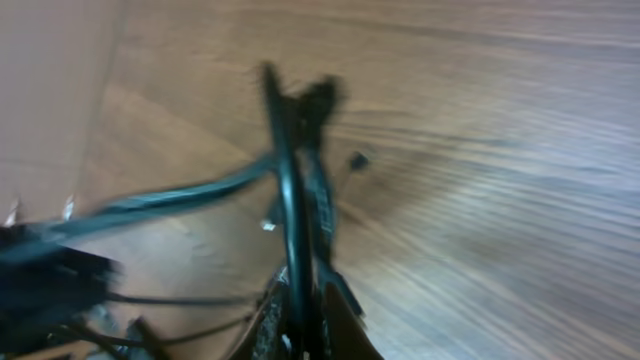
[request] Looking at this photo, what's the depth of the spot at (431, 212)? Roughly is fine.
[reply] The depth of the spot at (431, 212) is 13 inches.
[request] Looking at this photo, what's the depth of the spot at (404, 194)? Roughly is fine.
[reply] The depth of the spot at (404, 194) is 14 inches.
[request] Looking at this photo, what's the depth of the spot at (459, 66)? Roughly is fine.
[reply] The depth of the spot at (459, 66) is 13 inches.
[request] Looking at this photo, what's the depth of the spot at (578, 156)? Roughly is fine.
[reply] The depth of the spot at (578, 156) is 10 inches.
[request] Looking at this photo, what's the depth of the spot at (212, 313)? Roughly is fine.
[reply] The depth of the spot at (212, 313) is 19 inches.
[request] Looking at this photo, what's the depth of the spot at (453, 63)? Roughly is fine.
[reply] The depth of the spot at (453, 63) is 13 inches.
